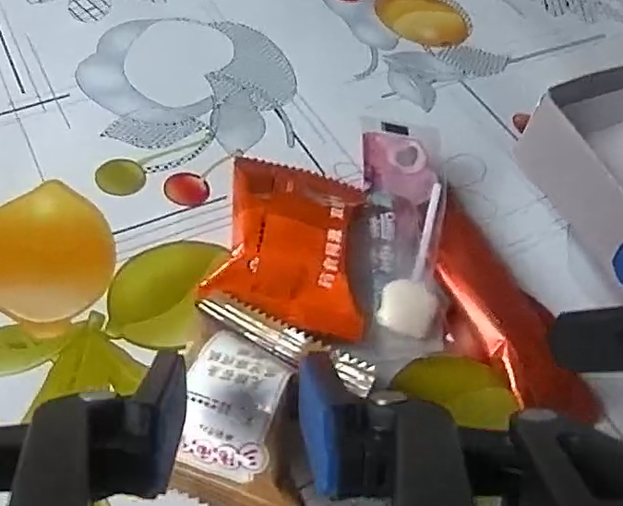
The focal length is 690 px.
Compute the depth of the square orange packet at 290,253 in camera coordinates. roughly 23.1 cm
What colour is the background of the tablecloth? The tablecloth's background is white.
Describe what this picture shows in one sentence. A dark gripper is positioned over several small wrapped packets lying on a fruit-patterned tablecloth, with part of an open pale box at the right edge.
